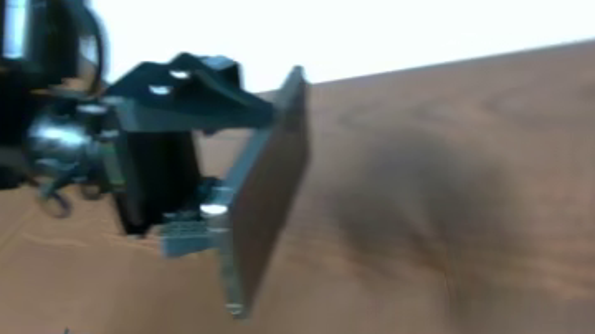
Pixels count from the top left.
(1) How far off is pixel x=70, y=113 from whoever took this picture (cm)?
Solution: The camera is 33.2 cm from pixel x=70, y=113.
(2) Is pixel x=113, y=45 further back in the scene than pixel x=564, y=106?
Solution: Yes
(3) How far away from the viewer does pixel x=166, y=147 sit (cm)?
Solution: The depth is 34.3 cm.
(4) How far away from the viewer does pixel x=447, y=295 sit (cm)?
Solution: Roughly 43.3 cm from the viewpoint.
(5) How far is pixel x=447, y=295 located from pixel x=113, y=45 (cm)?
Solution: Straight line: 83.5 cm.
